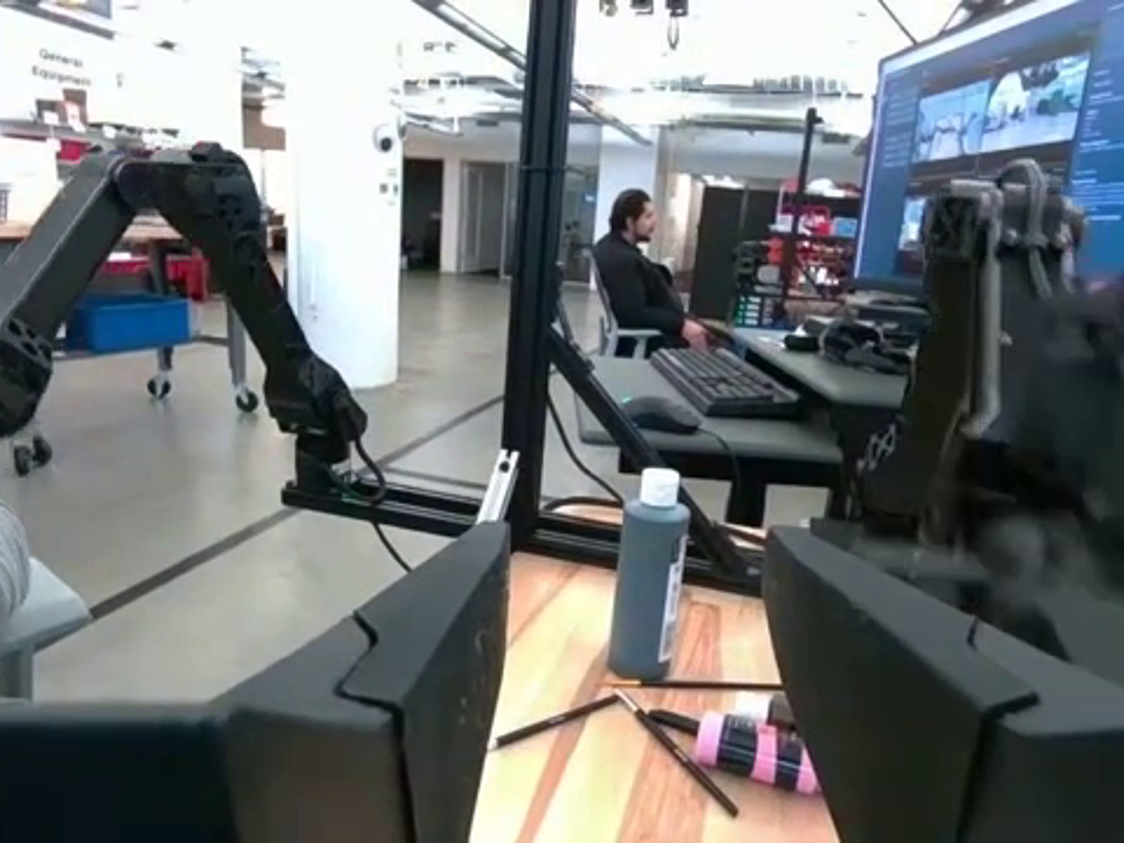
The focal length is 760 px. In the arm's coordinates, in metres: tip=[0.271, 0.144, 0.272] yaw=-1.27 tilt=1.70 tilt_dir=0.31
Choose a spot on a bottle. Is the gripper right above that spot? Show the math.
Bottle: at (652, 537)
Going straight down, the gripper lands: below the picture
Offset right in the picture ≈ 0.060 m
Offset up in the picture ≈ 0.417 m
Picture right, in the arm's axes = (cos(yaw), sin(yaw)) = (cos(-1.27), sin(-1.27)) = (0.296, -0.955)
Picture up, in the arm's axes = (-sin(yaw), cos(yaw)) = (0.955, 0.296)
Move = offset right × picture right + offset up × picture up = 0.060 × (0.296, -0.955) + 0.417 × (0.955, 0.296) = (0.416, 0.066) m
Target = tip + move = (0.271, 0.144) + (0.416, 0.066) = (0.687, 0.210) m
Length of the move = √(0.416² + 0.066²) = 0.421 m
Lined up (within 0.02 m)? 0.421 ≥ 0.02, so no
